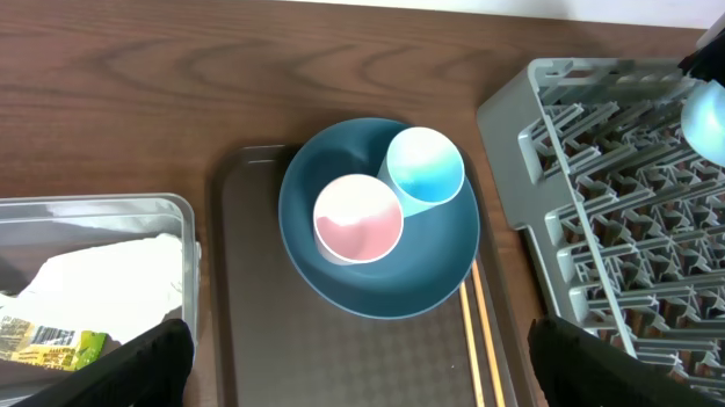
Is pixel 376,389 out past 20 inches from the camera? No
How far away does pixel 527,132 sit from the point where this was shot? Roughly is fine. Somewhere near 16 inches.
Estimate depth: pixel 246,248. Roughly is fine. Estimated at 15 inches.
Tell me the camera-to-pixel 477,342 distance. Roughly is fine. It's roughly 16 inches from the lens.
